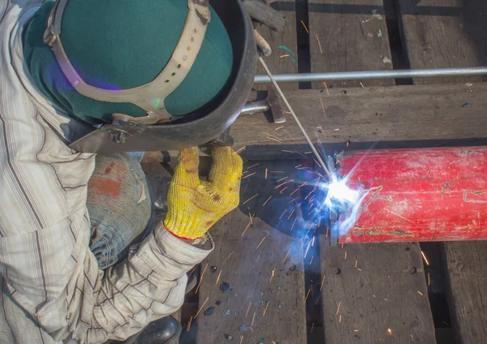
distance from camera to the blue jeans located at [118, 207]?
962 mm
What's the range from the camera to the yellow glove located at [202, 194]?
937 mm
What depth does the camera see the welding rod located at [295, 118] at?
977 mm
